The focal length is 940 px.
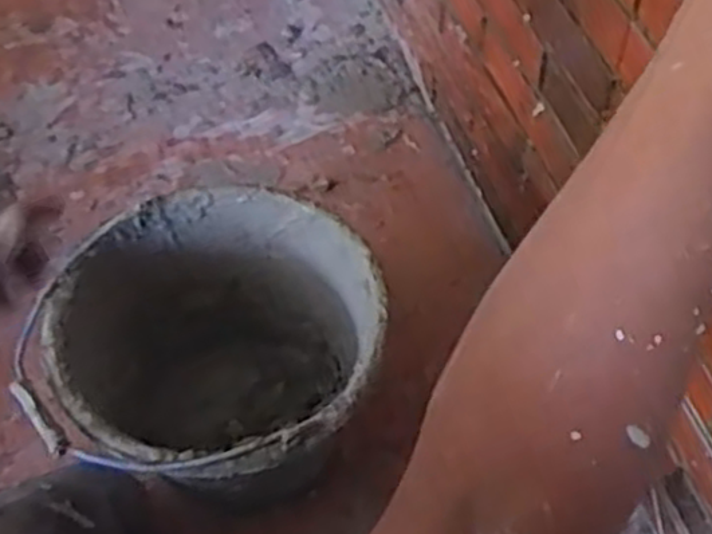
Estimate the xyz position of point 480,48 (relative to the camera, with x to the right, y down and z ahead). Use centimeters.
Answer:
(13.7, -23.9, 103.0)

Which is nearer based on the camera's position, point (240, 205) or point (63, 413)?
point (63, 413)

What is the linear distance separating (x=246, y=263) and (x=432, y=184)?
0.308 meters

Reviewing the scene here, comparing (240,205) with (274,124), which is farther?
(274,124)

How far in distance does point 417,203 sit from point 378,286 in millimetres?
332

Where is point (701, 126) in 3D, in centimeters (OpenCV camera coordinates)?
(11.5, -4.7, 30.8)

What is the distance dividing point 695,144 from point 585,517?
139mm

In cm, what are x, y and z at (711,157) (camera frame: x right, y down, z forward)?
(11.8, -3.6, 30.9)

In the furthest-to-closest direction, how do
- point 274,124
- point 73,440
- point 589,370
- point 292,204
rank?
point 274,124 → point 292,204 → point 73,440 → point 589,370

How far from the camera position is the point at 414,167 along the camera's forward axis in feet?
3.837

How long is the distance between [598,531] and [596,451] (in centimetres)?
3.2

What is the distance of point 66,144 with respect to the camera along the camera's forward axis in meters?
1.216

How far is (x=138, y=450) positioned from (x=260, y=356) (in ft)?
0.926

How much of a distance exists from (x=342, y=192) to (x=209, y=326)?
0.914 ft

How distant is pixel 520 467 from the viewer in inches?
13.34

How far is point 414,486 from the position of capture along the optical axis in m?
0.363

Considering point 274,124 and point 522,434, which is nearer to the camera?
point 522,434

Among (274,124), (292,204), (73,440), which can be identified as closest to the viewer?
(73,440)

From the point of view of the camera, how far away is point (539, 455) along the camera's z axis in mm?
336

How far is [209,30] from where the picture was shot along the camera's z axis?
1.340 m

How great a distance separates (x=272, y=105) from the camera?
1.254m

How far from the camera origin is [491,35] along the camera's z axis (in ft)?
3.263

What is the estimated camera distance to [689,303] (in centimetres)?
32.2
